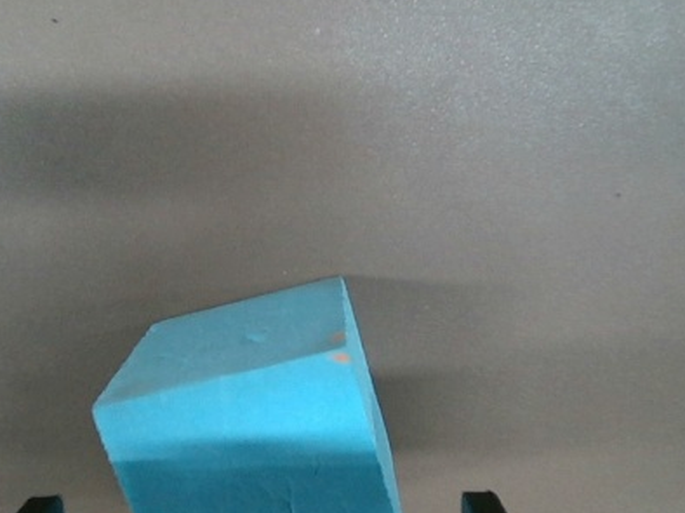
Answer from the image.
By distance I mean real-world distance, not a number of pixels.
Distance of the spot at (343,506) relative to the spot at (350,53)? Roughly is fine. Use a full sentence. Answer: The distance of the spot at (350,53) from the spot at (343,506) is about 12 centimetres.
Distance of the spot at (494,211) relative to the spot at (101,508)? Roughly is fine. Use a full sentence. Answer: The distance of the spot at (101,508) from the spot at (494,211) is about 16 centimetres.
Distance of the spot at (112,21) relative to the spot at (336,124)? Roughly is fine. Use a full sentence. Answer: The distance of the spot at (336,124) from the spot at (112,21) is about 7 centimetres.
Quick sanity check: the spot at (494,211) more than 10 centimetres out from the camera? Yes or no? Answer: Yes.
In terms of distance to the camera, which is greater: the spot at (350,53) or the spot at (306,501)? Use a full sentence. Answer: Comparing how far the spot at (350,53) and the spot at (306,501) are from the camera, the farther is the spot at (350,53).
